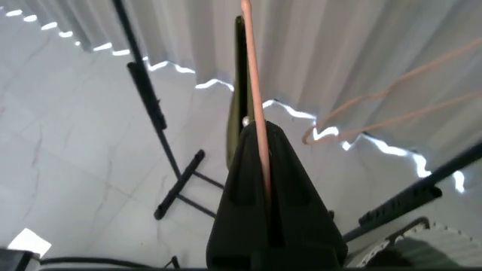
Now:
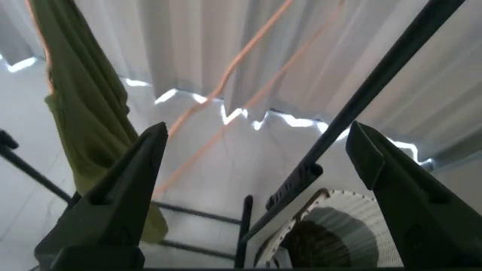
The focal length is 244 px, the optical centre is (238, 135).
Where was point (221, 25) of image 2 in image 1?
[332, 48]
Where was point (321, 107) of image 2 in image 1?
[423, 139]
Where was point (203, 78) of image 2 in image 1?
[302, 94]
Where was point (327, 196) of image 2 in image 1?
[427, 228]
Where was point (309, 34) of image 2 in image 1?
[425, 63]
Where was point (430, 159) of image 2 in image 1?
out of view
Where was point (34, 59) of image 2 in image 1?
[165, 63]
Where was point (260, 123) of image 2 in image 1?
[350, 145]
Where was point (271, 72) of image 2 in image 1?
[375, 96]
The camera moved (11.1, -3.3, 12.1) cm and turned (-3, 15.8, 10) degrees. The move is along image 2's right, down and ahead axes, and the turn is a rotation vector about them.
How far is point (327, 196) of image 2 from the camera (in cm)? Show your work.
Match in image 1: (427, 228)
Lens distortion: too large to triangulate
Depth by eye ~ 73.9 cm
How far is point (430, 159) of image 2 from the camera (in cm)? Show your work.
Match in image 1: out of view, so can't triangulate
Depth by eye ~ 142.1 cm
